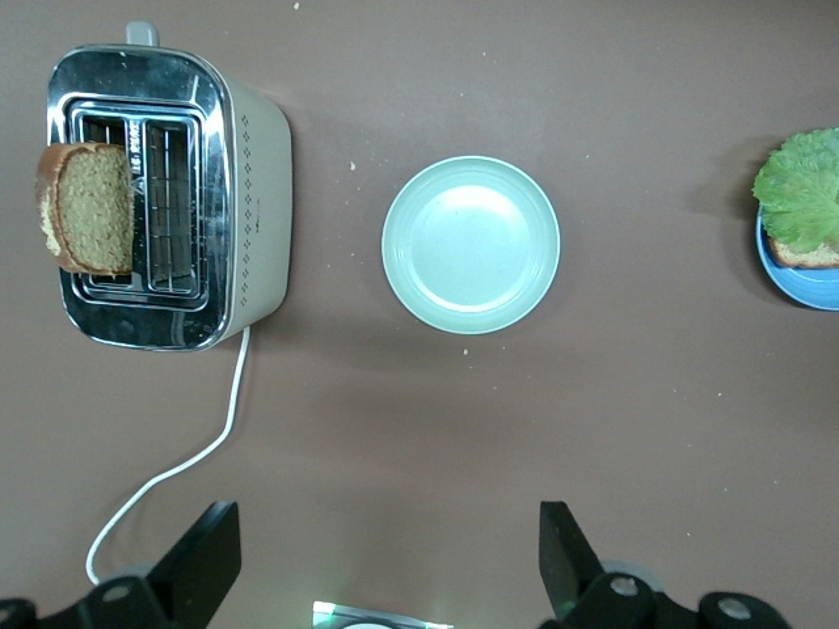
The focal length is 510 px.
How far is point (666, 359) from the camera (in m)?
0.61
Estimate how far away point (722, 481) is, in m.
0.64
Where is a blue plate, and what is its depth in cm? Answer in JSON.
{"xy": [469, 236], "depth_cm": 58.6}
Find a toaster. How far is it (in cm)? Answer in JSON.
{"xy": [207, 144], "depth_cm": 40.6}
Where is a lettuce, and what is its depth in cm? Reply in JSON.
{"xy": [796, 186], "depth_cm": 51.6}
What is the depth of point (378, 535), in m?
0.68
